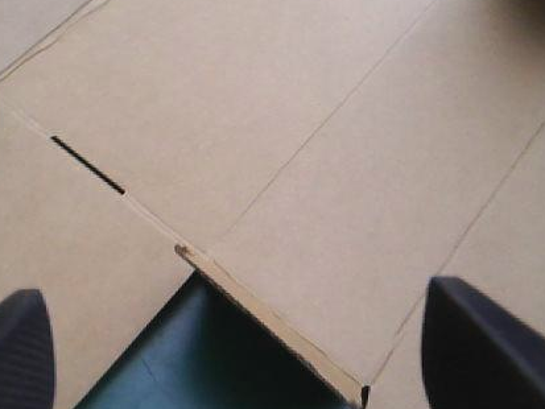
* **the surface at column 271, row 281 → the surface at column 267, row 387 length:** 5.5 centimeters.
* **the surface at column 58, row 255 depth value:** 34.3 centimeters.
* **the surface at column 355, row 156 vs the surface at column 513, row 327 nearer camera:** The surface at column 513, row 327.
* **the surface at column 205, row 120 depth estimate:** 40.0 centimeters.
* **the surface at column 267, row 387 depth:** 32.4 centimeters.
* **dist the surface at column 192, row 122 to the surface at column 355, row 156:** 10.3 centimeters.
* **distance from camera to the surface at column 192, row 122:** 39.8 centimeters.
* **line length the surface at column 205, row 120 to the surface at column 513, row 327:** 31.7 centimeters.
